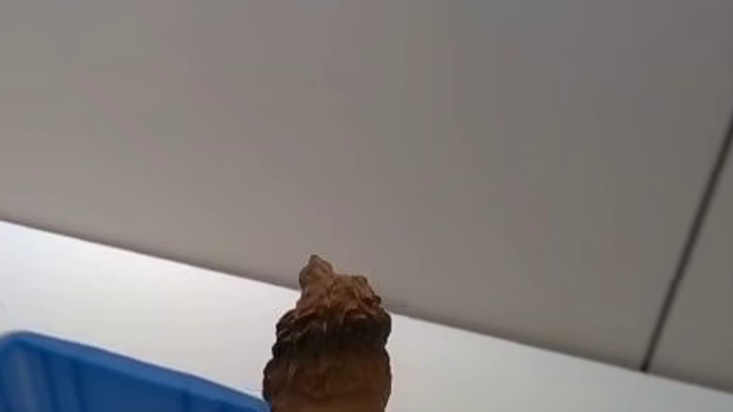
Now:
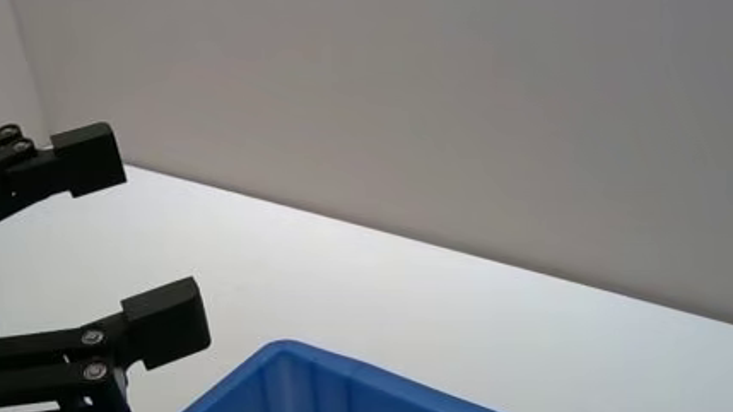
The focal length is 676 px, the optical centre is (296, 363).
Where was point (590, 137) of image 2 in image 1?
[297, 169]
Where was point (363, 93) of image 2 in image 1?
[111, 130]
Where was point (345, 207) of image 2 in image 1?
[106, 234]
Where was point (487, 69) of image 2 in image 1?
[212, 111]
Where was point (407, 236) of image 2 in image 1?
[162, 259]
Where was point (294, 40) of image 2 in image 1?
[46, 80]
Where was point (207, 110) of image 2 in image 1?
out of view
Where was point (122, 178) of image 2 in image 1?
out of view
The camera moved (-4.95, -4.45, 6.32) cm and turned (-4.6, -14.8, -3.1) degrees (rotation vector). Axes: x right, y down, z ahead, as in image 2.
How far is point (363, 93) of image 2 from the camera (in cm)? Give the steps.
In image 1: (111, 130)
Lens distortion: small
Corrected for the turn = (111, 130) rotated by (4.6, 14.8, 3.1) degrees = (301, 71)
Parallax in x = 301 - 363 = -62 px
Pixels from centre = 301 - 296 = 5 px
Depth = (focal length · move right - pixels from centre · move ahead) / parallax = (676 · (-4.95) - 5 · 6.32) / (-62) = (-3346.2 - 31.6) / (-62) = -3377.8 / (-62) = 54.5 cm
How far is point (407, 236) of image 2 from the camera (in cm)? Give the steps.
In image 1: (162, 259)
Lens distortion: small
Corrected for the turn = (162, 259) rotated by (4.6, 14.8, 3.1) degrees = (345, 202)
Parallax in x = 345 - 407 = -62 px
Pixels from centre = 345 - 296 = 49 px
Depth = (focal length · move right - pixels from centre · move ahead) / parallax = (676 · (-4.95) - 49 · 6.32) / (-62) = (-3346.2 - 309.68) / (-62) = -3655.88 / (-62) = 59.0 cm
